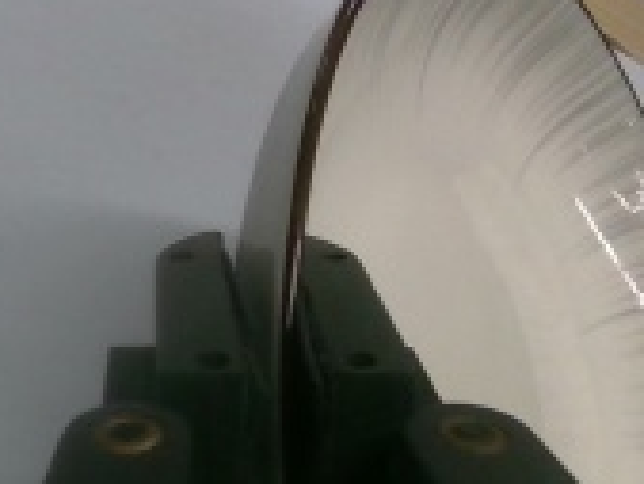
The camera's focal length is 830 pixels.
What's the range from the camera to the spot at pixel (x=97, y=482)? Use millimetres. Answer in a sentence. The spot at pixel (x=97, y=482) sits about 62 mm away.
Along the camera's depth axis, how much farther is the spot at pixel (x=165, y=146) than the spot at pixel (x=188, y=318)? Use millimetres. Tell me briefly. Roughly 140 mm.
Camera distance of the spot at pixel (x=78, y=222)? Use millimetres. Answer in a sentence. It's about 198 mm away.
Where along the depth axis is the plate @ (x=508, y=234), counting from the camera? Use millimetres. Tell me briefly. 207 mm from the camera.
